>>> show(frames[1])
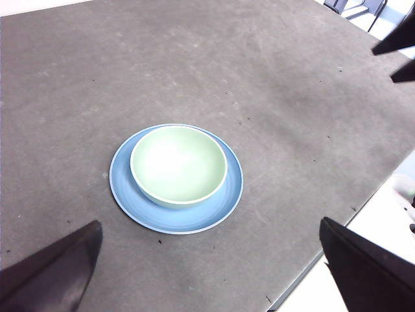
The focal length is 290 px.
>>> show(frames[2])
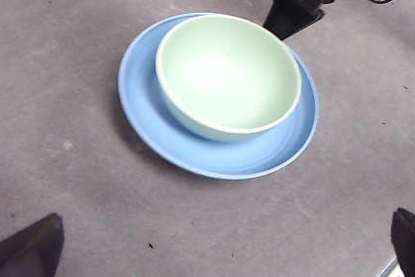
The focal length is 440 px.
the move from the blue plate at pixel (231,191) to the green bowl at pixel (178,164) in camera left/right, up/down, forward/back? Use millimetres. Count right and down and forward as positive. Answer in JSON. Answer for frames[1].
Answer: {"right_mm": -86, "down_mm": -41, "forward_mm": 20}
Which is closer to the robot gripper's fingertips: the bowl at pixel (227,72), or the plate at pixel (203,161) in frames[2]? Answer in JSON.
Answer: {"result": "plate"}
